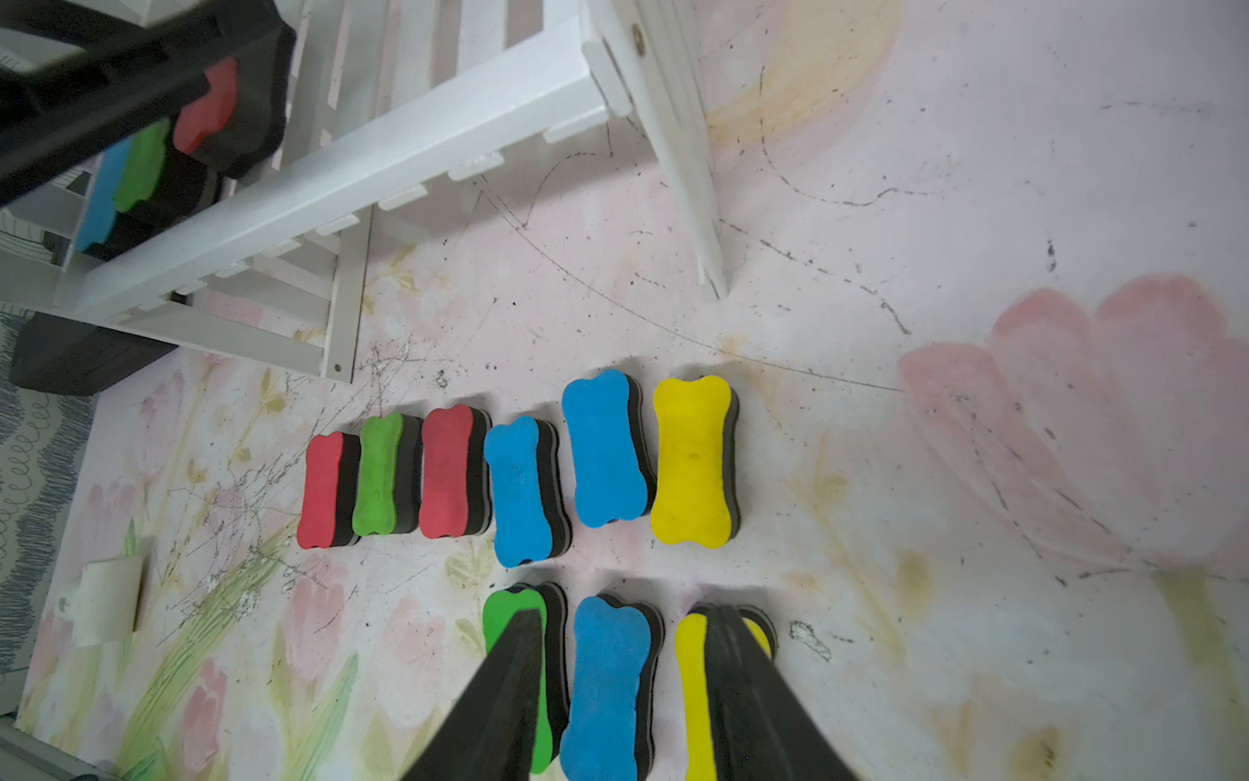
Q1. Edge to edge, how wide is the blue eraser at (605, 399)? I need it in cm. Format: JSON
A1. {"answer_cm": 4}

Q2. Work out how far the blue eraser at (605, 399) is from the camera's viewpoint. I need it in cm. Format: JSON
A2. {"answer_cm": 22}

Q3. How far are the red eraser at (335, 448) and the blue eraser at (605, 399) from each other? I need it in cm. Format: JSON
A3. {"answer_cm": 20}

